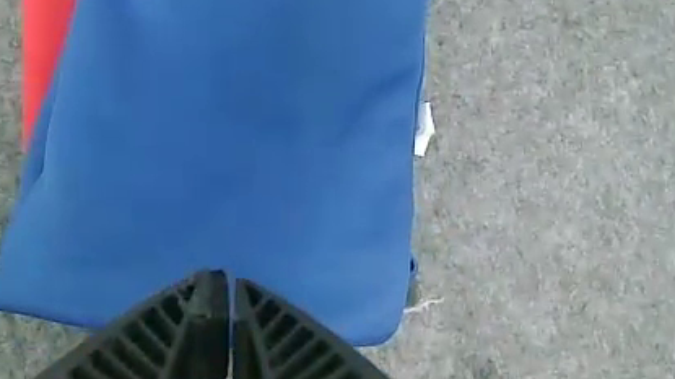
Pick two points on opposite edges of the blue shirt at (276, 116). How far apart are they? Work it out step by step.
Real size ≈ 18.1 cm
Endpoints: (25, 92), (433, 131)
Size in pixels = √((433 - 25)² + (131 - 92)²) = 410 px
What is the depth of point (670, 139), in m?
0.41
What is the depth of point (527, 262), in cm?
37.4
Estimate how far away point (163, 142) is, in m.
0.27
